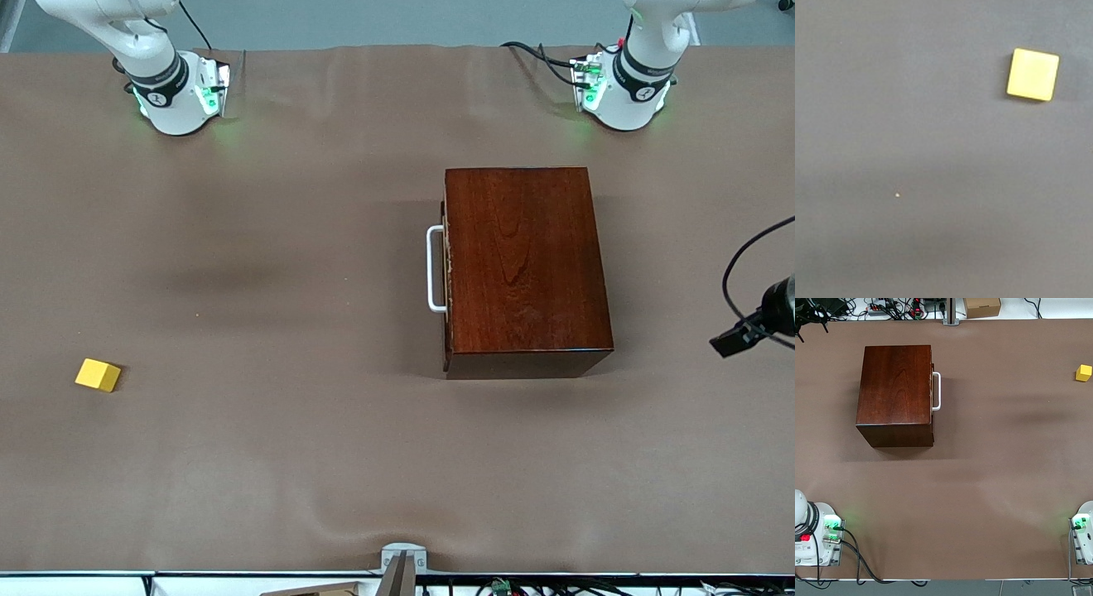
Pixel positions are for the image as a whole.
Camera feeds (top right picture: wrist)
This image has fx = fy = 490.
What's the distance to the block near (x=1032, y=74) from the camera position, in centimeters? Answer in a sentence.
Seen from the camera, the block near (x=1032, y=74) lies at a depth of 53.7 centimeters.
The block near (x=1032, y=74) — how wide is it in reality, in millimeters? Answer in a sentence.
A grasp on the block near (x=1032, y=74) requires a jaw opening of about 51 millimeters.
